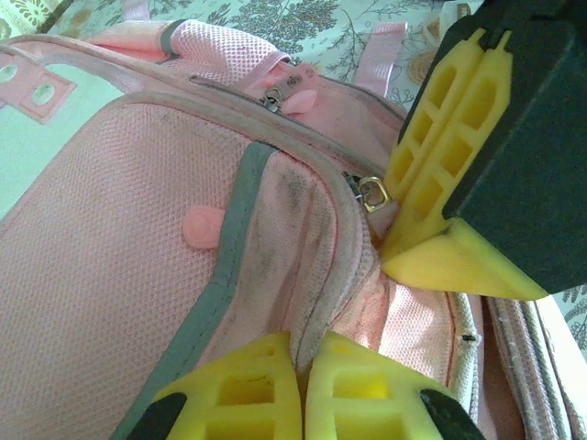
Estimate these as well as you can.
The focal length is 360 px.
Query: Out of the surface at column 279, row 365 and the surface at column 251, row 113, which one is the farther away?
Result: surface at column 251, row 113
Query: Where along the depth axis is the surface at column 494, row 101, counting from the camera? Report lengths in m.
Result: 0.069
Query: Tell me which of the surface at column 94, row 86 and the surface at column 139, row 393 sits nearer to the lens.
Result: surface at column 139, row 393
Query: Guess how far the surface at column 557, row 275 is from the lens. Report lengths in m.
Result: 0.079
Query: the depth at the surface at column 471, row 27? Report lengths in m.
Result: 0.091
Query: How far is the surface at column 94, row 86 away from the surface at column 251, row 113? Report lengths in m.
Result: 0.089
